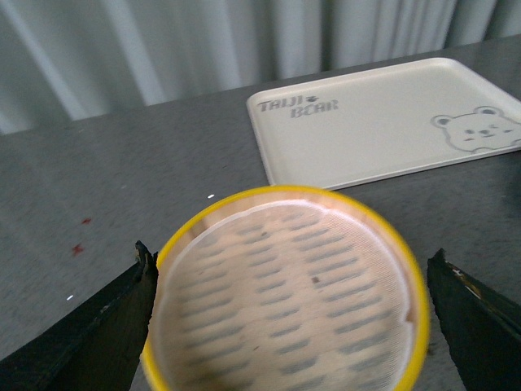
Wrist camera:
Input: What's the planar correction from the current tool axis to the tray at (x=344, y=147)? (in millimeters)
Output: right 113 millimeters, down 98 millimeters
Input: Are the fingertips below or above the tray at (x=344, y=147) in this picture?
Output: below
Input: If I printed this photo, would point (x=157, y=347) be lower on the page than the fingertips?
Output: yes
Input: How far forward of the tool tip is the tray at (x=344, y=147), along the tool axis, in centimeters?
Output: 36.4 centimeters
